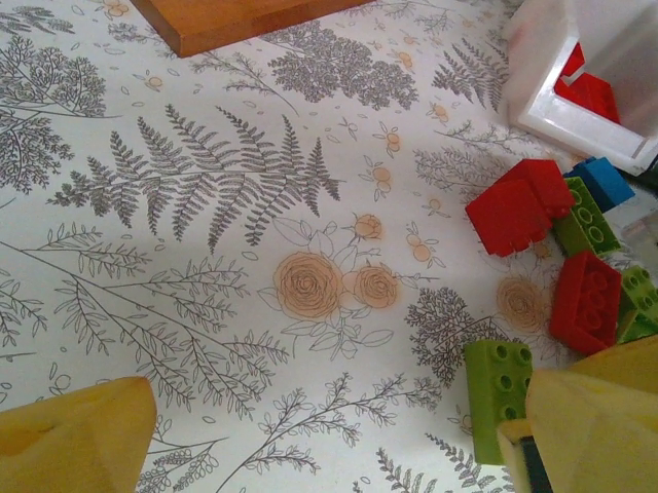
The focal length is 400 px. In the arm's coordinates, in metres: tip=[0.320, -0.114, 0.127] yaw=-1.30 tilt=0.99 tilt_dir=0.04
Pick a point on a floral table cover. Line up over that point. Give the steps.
Floral table cover: pixel (236, 228)
Spot straight below the gripper: (260, 429)
Gap right in the picture ≈ -0.022 m
Gap up in the picture ≈ 0.104 m
Picture right, in the arm's axes = (cos(yaw), sin(yaw)) = (cos(-1.30), sin(-1.30)) = (0.267, -0.964)
Picture up, in the arm's axes = (-sin(yaw), cos(yaw)) = (0.964, 0.267)
Move = gap right × picture right + gap up × picture up = -0.022 × (0.267, -0.964) + 0.104 × (0.964, 0.267) = (0.094, 0.049) m
Goal = tip + move = (0.320, -0.114) + (0.094, 0.049) = (0.414, -0.065) m
Length of the move = √(0.094² + 0.049²) = 0.106 m
Lined up already (within 0.02 m)? 0.106 ≥ 0.02, so no
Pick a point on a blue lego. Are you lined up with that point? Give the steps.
Blue lego: pixel (609, 189)
Spot straight below the gripper: (260, 429)
Gap right in the picture ≈ 0.244 m
Gap up in the picture ≈ 0.167 m
Picture right, in the arm's axes = (cos(yaw), sin(yaw)) = (cos(-1.30), sin(-1.30)) = (0.267, -0.964)
Picture up, in the arm's axes = (-sin(yaw), cos(yaw)) = (0.964, 0.267)
Move = gap right × picture right + gap up × picture up = 0.244 × (0.267, -0.964) + 0.167 × (0.964, 0.267) = (0.226, -0.191) m
Goal = tip + move = (0.320, -0.114) + (0.226, -0.191) = (0.546, -0.305) m
Length of the move = √(0.226² + (-0.191)²) = 0.296 m
Lined up (within 0.02 m)? 0.296 ≥ 0.02, so no
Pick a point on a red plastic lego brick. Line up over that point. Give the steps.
Red plastic lego brick: pixel (588, 292)
Spot straight below the gripper: (260, 429)
Gap right in the picture ≈ 0.206 m
Gap up in the picture ≈ 0.084 m
Picture right, in the arm's axes = (cos(yaw), sin(yaw)) = (cos(-1.30), sin(-1.30)) = (0.267, -0.964)
Picture up, in the arm's axes = (-sin(yaw), cos(yaw)) = (0.964, 0.267)
Move = gap right × picture right + gap up × picture up = 0.206 × (0.267, -0.964) + 0.084 × (0.964, 0.267) = (0.136, -0.176) m
Goal = tip + move = (0.320, -0.114) + (0.136, -0.176) = (0.456, -0.290) m
Length of the move = √(0.136² + (-0.176)²) = 0.222 m
Lined up already (within 0.02 m)? 0.222 ≥ 0.02, so no
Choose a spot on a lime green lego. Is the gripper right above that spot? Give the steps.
Lime green lego: pixel (581, 231)
Spot straight below the gripper: (260, 429)
Gap right in the picture ≈ 0.213 m
Gap up in the picture ≈ 0.130 m
Picture right, in the arm's axes = (cos(yaw), sin(yaw)) = (cos(-1.30), sin(-1.30)) = (0.267, -0.964)
Picture up, in the arm's axes = (-sin(yaw), cos(yaw)) = (0.964, 0.267)
Move = gap right × picture right + gap up × picture up = 0.213 × (0.267, -0.964) + 0.130 × (0.964, 0.267) = (0.182, -0.171) m
Goal = tip + move = (0.320, -0.114) + (0.182, -0.171) = (0.502, -0.285) m
Length of the move = √(0.182² + (-0.171)²) = 0.250 m
Lined up (within 0.02 m)? 0.250 ≥ 0.02, so no
